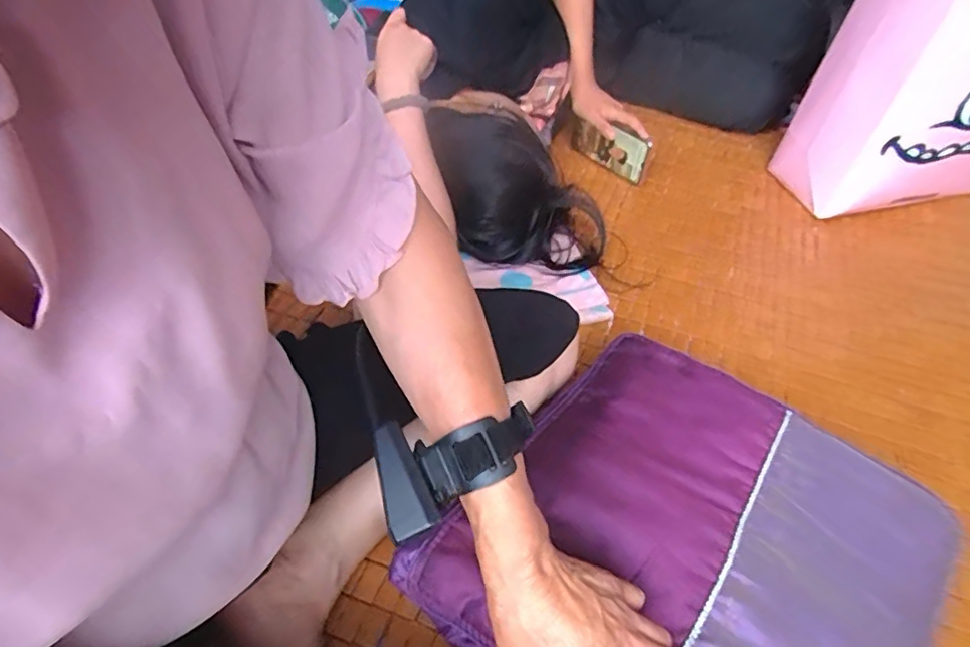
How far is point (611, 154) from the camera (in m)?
0.93
